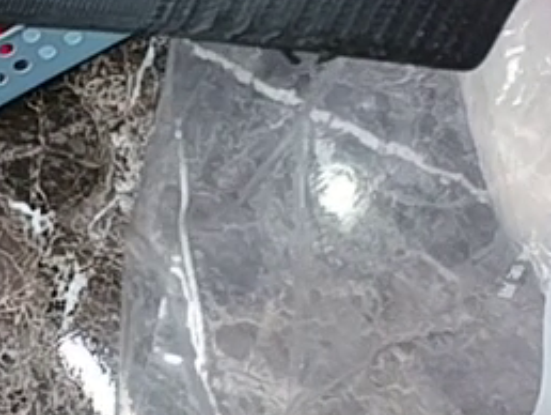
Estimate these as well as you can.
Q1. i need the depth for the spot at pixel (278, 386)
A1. 269 millimeters

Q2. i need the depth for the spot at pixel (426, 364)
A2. 258 millimeters

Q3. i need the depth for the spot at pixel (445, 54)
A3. 82 millimeters

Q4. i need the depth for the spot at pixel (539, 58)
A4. 233 millimeters

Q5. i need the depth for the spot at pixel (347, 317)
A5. 271 millimeters

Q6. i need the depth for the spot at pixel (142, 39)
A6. 353 millimeters

